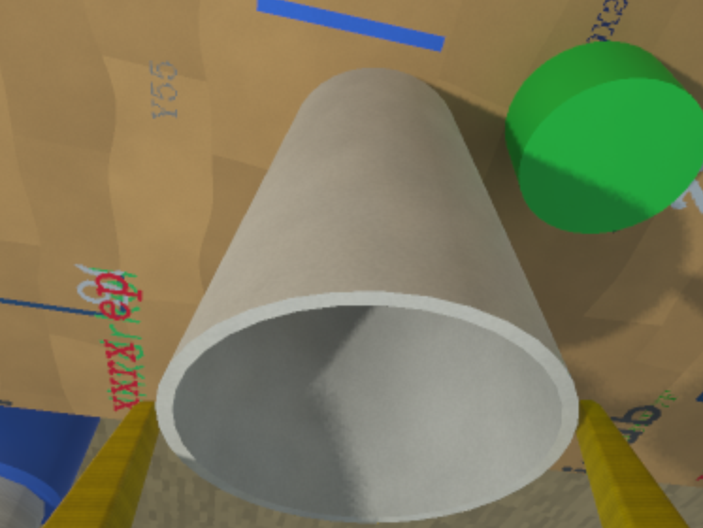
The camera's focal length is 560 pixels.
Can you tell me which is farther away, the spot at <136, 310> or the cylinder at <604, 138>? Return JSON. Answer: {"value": "spot at <136, 310>"}
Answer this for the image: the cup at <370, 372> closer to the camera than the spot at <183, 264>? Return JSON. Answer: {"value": true}
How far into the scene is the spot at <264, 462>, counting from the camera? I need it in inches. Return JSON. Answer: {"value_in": 5.3}
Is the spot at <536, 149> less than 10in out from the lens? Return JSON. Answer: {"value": true}
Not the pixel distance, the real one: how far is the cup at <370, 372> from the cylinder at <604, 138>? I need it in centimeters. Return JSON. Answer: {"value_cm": 9.4}
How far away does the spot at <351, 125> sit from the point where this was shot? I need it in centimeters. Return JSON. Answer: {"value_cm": 13.4}
